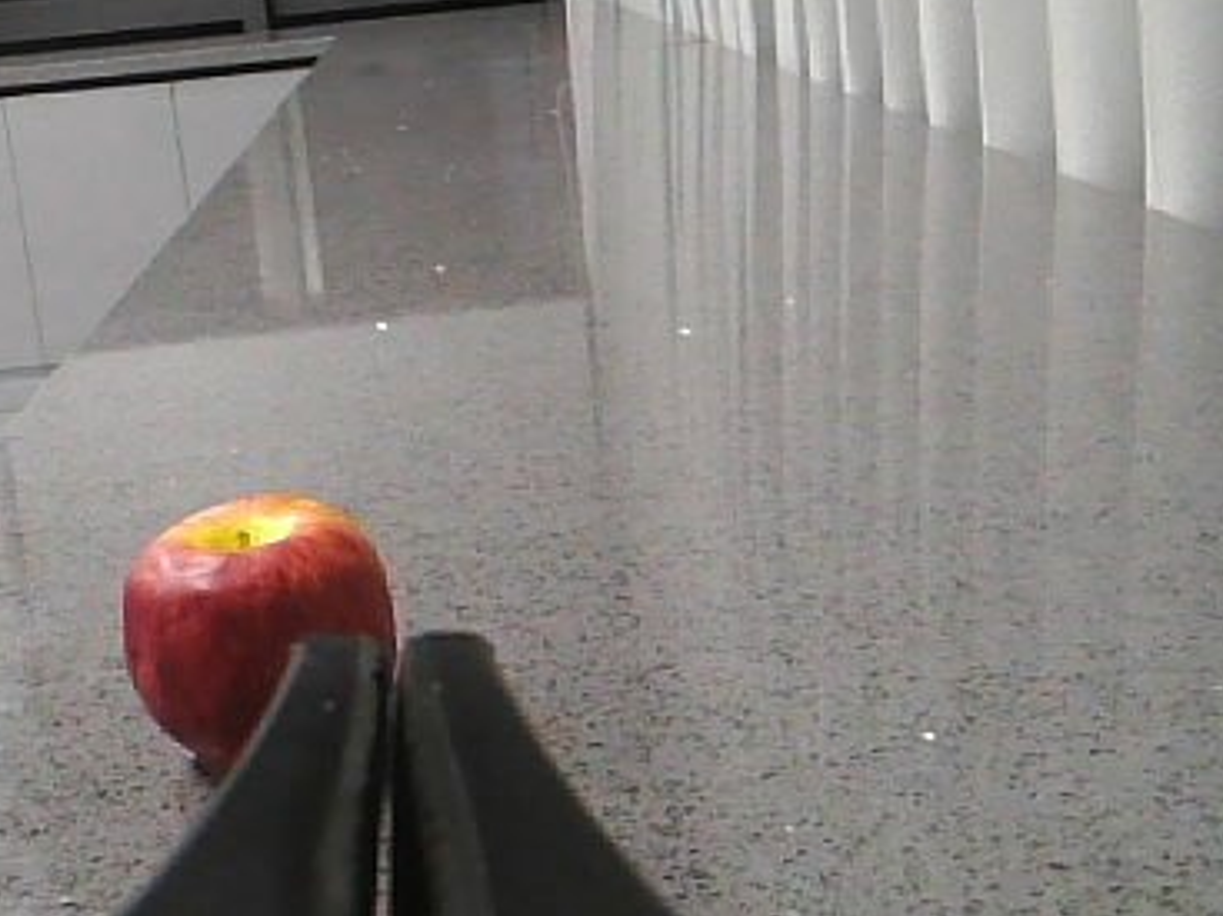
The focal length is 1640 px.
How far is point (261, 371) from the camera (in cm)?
85.5
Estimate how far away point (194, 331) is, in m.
0.964
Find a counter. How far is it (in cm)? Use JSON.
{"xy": [831, 597], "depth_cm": 50.3}
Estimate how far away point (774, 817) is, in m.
0.388
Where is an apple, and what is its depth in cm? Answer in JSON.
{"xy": [241, 617], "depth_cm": 40.5}
